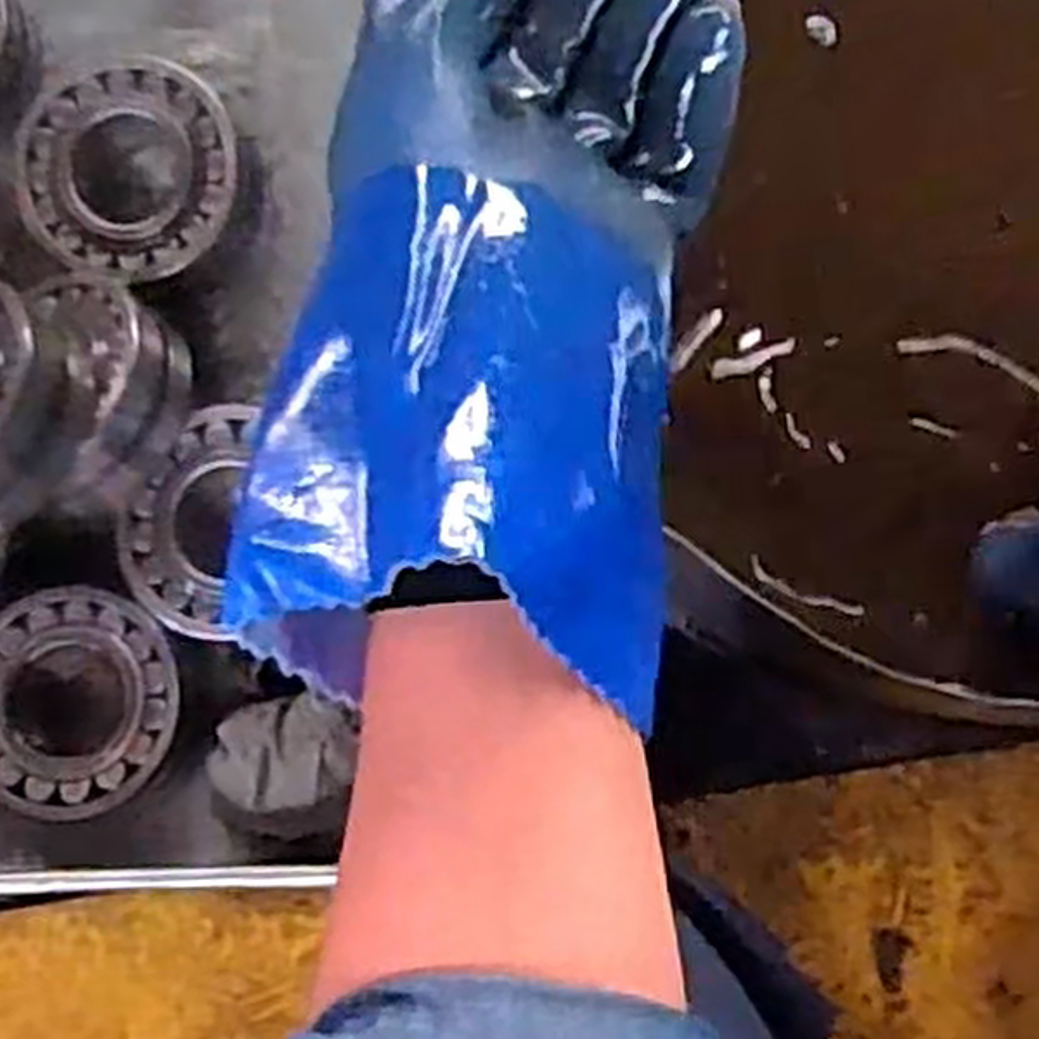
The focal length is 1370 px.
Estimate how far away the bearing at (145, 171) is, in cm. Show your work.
Edge pixels: (133, 58), (133, 285)
Real size: about 11.7 cm
Apparent size = 285 - 58 = 227 px
Depth = focal length * real size / apparent size = 1370 * 11.7 / 227 = 70.6 cm
